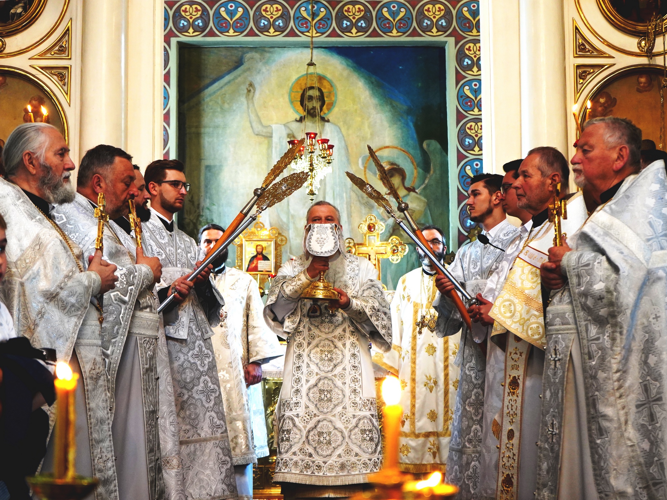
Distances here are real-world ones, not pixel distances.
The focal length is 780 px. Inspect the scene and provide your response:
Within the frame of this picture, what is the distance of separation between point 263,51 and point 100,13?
2.50 meters

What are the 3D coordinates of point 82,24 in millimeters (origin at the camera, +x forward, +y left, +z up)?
(8123, 2609, 2353)

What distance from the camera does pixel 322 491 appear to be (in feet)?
17.5

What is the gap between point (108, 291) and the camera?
4.26m

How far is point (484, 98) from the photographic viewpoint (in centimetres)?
876

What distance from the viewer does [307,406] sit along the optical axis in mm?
5480

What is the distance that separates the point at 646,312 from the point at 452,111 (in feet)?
21.3

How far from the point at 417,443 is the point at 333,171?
13.6 ft

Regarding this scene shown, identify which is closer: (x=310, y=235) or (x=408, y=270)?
(x=310, y=235)

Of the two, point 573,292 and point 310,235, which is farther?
point 310,235

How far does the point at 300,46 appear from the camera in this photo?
396 inches

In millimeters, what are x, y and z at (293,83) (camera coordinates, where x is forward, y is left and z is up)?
(10086, 523, 2152)

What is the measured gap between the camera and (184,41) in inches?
381

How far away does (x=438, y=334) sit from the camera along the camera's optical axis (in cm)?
563

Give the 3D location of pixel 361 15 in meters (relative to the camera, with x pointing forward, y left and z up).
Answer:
(9.92, -0.35, 2.98)

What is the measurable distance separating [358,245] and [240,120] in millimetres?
2304

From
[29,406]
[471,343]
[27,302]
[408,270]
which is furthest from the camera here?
[408,270]

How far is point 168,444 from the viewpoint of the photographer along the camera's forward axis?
15.4 feet

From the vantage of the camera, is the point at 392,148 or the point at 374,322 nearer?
the point at 374,322

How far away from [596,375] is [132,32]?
6.85 meters

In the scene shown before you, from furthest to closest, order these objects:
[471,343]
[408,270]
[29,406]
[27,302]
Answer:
[408,270], [471,343], [27,302], [29,406]

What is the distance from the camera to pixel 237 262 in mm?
9140

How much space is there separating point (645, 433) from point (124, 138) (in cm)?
641
